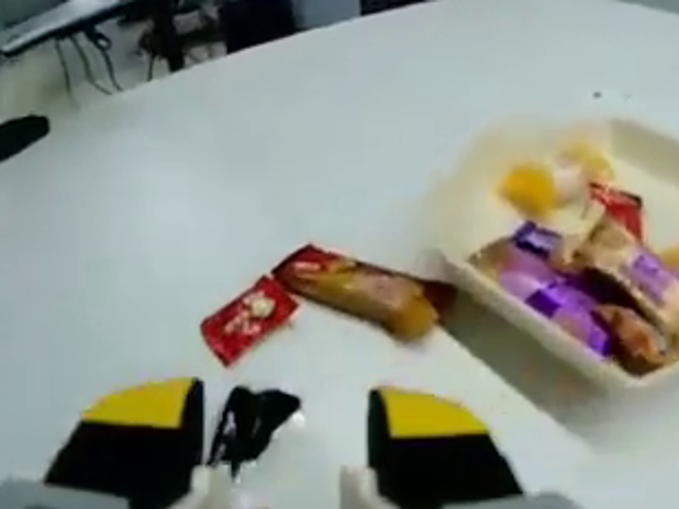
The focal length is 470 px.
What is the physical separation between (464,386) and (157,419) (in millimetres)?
136

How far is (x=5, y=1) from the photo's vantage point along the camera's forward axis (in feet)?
12.129

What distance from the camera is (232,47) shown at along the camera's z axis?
2.489m

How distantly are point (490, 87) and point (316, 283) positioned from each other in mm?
319

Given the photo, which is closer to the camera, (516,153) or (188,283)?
(188,283)

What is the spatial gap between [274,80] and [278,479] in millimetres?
454

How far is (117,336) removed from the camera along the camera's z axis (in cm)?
22.1

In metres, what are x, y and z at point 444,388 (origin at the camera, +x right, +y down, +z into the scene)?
(0.044, 0.057, 0.185)

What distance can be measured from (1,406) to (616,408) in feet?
0.922

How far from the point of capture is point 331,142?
1.202 ft

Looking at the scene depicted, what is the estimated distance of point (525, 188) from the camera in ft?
0.809

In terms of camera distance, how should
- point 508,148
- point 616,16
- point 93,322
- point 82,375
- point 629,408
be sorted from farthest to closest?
point 616,16, point 508,148, point 93,322, point 82,375, point 629,408

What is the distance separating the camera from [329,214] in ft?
0.949

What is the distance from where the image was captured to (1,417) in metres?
0.175

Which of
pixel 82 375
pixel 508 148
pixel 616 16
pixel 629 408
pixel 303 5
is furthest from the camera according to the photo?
pixel 303 5

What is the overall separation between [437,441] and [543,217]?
0.187 m

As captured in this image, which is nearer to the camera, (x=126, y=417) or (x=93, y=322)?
(x=126, y=417)

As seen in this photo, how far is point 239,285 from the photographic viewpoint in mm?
246

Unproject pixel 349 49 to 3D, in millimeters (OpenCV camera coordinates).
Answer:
(18, -272, 576)

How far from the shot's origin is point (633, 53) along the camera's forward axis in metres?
0.485

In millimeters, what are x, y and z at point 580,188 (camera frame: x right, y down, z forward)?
(143, -33, 245)

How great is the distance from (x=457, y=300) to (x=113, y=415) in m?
0.170

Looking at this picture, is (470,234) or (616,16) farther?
(616,16)
